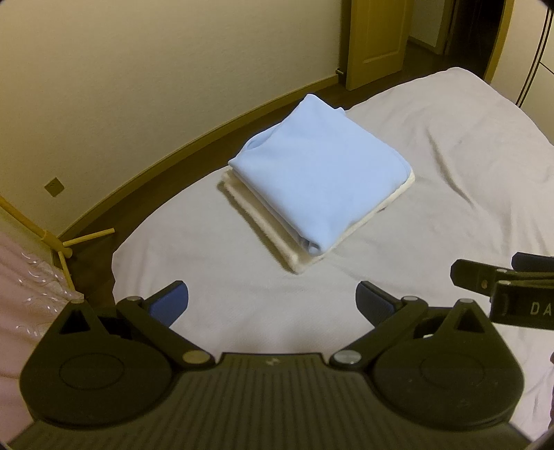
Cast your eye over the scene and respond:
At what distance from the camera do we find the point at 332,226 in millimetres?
352

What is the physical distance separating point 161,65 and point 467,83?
1312 mm

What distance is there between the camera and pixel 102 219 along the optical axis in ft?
4.022

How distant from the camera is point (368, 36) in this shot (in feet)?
4.544

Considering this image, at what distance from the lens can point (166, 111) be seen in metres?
1.129

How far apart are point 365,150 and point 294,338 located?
0.339 meters

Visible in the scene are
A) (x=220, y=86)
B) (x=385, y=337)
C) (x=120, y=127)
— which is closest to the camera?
(x=385, y=337)

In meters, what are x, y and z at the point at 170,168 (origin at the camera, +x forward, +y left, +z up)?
(1.374, 0.620, 0.346)

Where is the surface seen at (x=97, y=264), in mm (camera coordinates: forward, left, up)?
(1078, 918, -181)

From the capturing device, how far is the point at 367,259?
41.9 cm

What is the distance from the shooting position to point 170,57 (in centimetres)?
92.7

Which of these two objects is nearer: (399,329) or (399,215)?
(399,329)

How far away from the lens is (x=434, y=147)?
52.1 cm

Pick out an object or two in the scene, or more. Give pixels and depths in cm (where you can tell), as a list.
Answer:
- bed (450, 180): 47.7 cm
- cream towel (367, 215)

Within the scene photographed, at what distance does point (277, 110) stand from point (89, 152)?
3.811 feet

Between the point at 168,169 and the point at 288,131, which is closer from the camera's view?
the point at 288,131

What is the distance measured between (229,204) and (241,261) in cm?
10.8

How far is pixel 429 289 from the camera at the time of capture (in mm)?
385
